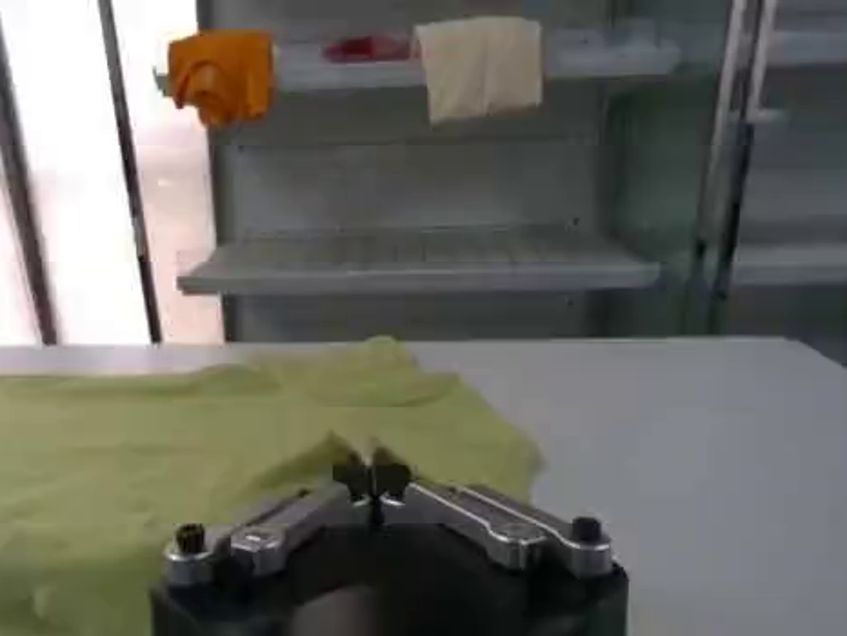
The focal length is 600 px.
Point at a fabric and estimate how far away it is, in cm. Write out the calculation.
Location: (478, 51)
Edge pixels: (426, 74), (541, 57)
Size in pixels = sqrt((541 - 426)^2 + (74 - 57)^2) = 116 px
Physical size: about 19.1 cm
Depth = focal length * physical size / size in pixels = 600 * 19.1 / 116 = 98.8 cm
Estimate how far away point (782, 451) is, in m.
0.386
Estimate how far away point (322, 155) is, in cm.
142.9
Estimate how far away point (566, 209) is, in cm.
142.1
